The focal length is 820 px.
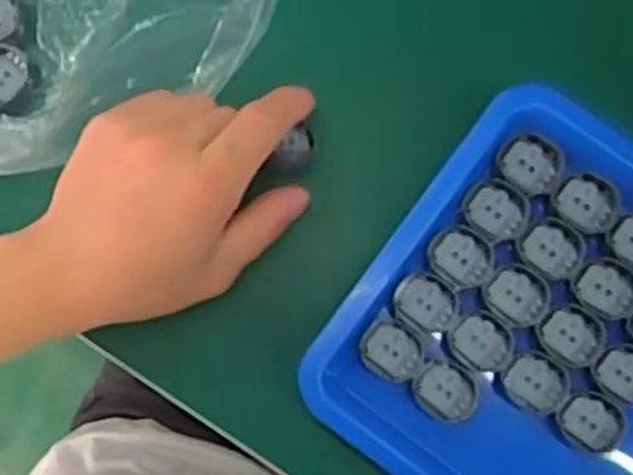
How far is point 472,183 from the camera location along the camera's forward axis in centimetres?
38.1

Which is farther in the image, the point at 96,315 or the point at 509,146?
the point at 509,146

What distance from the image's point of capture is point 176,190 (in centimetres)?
32.5

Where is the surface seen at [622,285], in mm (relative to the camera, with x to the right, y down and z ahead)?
(133, 22, 381)

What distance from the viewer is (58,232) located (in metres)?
0.341

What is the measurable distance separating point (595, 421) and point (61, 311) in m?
0.238

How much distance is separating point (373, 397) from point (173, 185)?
131 millimetres

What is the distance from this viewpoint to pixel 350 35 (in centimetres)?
52.5

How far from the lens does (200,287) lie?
346 millimetres

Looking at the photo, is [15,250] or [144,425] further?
[144,425]

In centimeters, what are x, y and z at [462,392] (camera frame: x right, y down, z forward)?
(6.4, 7.0, 37.5)

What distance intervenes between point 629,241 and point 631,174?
30 mm

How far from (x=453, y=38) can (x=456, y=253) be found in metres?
0.168

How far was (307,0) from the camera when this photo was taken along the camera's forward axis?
51.9 cm

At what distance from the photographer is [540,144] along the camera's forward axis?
38.8 centimetres

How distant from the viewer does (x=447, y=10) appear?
1.619ft

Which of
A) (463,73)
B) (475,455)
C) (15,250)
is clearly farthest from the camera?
(463,73)

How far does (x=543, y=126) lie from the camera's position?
15.12 inches

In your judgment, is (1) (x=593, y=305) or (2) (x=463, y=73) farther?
(2) (x=463, y=73)

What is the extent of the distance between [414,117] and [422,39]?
0.155ft

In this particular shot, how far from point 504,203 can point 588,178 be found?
0.038 m

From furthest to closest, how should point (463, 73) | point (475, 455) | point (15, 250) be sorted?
point (463, 73) > point (475, 455) > point (15, 250)

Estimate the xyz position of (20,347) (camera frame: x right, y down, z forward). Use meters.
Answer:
(-0.126, 0.047, 0.337)
